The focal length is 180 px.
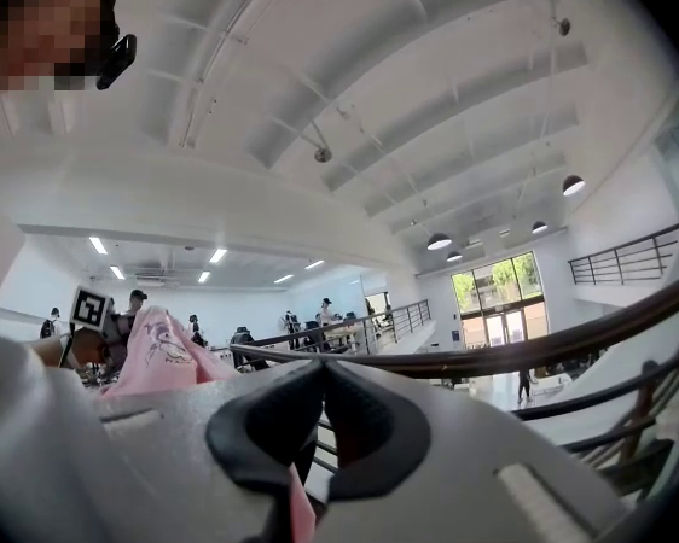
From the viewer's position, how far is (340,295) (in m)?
6.678

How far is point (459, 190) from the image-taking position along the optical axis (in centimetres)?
420.4

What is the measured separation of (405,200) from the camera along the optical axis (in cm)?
452.6

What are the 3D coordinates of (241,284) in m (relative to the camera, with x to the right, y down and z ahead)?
(-3.553, 0.464, 6.054)

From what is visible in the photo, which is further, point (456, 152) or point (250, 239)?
point (456, 152)

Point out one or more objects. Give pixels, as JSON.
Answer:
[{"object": "garment", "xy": [155, 349]}]

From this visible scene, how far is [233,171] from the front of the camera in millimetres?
2253

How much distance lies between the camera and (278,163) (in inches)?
102.88

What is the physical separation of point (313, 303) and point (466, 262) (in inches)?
237.68

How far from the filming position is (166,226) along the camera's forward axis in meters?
1.466

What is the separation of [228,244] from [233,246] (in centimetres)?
8.1

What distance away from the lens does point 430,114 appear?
2301 millimetres

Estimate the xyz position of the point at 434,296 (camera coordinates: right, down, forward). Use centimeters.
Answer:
(390.9, 101.2, 711.6)

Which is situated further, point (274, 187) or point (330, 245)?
point (330, 245)

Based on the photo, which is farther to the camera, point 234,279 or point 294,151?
point 234,279

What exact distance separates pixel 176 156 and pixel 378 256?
4812mm

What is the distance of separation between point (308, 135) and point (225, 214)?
168.0cm

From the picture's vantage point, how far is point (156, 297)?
168.56 inches
